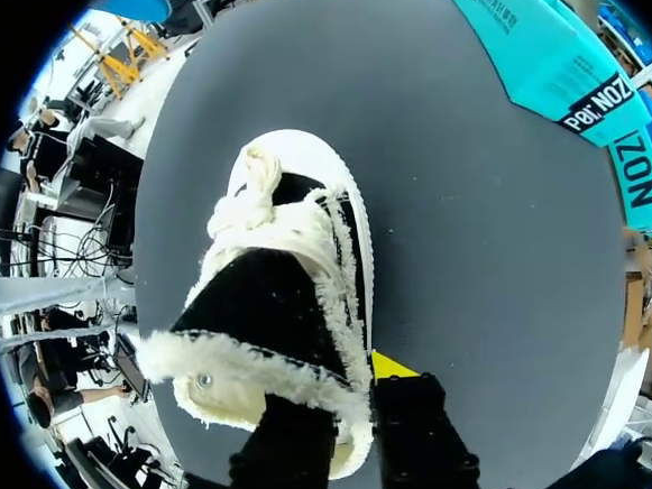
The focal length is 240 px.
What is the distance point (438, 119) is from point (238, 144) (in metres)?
0.192

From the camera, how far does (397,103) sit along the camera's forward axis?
0.191 metres

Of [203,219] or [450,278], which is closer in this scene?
[450,278]

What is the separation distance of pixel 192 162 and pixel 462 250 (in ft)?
0.893

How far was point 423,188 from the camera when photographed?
17.9 cm

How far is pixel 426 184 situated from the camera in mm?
179

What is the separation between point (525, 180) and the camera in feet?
0.551

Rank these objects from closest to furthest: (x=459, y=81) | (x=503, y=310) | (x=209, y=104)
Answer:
1. (x=503, y=310)
2. (x=459, y=81)
3. (x=209, y=104)

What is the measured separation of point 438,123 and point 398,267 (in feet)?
0.468

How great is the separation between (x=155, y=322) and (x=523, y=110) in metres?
0.488

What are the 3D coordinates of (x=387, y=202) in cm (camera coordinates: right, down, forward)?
(4.8, -3.4, 18.1)

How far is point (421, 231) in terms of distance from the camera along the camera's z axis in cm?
17.5

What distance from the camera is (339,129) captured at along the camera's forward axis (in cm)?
19.3

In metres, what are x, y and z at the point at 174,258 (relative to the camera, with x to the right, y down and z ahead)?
(-0.151, 0.011, 0.199)

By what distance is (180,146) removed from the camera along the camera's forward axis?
8.51 inches

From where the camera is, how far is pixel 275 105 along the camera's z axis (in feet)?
0.673

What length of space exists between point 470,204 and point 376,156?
3.58 inches

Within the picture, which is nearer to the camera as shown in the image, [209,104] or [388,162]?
[388,162]

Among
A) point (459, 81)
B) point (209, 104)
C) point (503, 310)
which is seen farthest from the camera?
point (209, 104)

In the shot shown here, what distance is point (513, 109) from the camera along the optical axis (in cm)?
17.7

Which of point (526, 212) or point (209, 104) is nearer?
point (526, 212)

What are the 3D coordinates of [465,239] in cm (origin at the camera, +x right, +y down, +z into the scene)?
(11.3, -0.6, 17.0)

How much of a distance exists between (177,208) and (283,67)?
0.627ft
